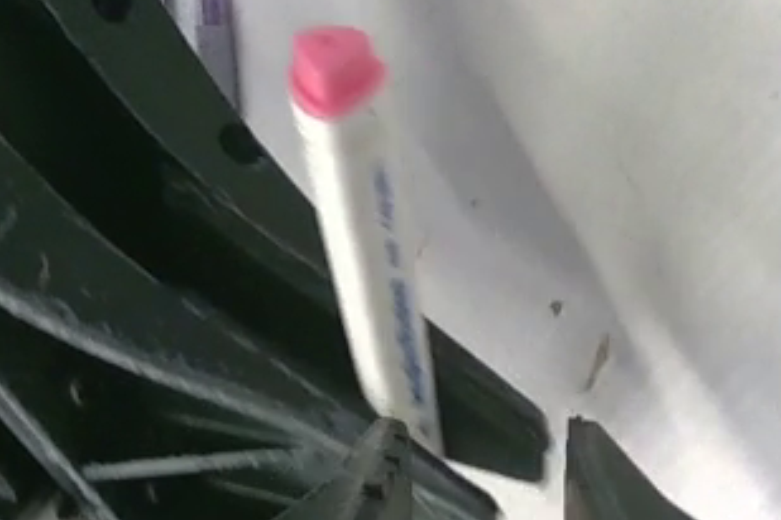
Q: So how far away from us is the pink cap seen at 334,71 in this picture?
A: 4.8 inches.
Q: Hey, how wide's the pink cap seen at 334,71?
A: 0.5 inches.
